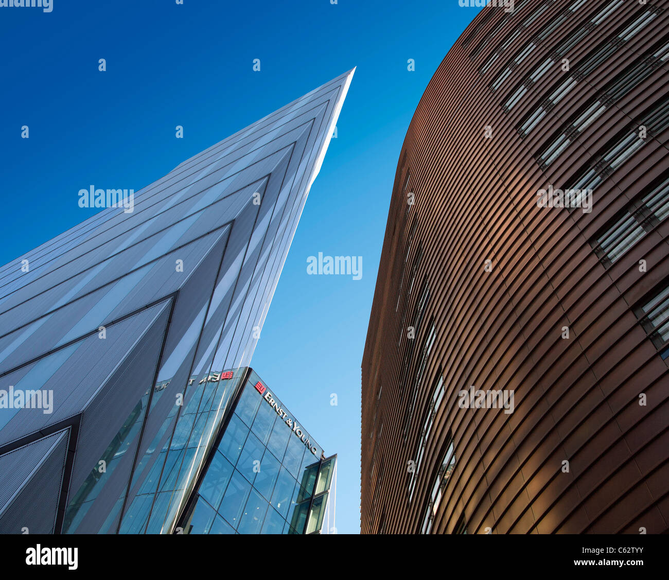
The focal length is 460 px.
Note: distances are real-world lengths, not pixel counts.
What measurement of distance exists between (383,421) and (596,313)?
15.7m

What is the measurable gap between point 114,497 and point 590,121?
13.3m

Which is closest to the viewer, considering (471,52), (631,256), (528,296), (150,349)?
(150,349)

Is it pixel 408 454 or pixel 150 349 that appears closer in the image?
pixel 150 349

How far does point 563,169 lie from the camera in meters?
11.6

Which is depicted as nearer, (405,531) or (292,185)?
(292,185)

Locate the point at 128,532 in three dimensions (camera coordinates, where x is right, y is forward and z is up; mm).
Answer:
(-2427, 5402, -2860)

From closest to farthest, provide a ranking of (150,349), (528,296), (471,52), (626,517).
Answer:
(150,349) < (626,517) < (528,296) < (471,52)

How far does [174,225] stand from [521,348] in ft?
25.5

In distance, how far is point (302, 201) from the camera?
668 inches

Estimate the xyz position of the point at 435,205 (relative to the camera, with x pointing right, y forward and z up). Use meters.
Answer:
(3.94, 17.89, 3.29)

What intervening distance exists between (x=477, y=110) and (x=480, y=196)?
471 cm

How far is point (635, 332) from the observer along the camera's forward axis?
8.00 metres

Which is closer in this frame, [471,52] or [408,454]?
[408,454]

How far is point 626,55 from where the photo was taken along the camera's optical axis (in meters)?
12.0

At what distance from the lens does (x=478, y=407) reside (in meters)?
11.0

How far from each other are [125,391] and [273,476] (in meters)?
18.3

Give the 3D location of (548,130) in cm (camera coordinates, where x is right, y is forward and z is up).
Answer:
(605, 1295, 449)

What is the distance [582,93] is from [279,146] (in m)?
8.53

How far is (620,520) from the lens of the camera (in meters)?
6.80

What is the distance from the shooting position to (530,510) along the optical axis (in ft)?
28.1

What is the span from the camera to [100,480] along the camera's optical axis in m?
3.87

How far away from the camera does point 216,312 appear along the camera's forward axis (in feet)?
22.2
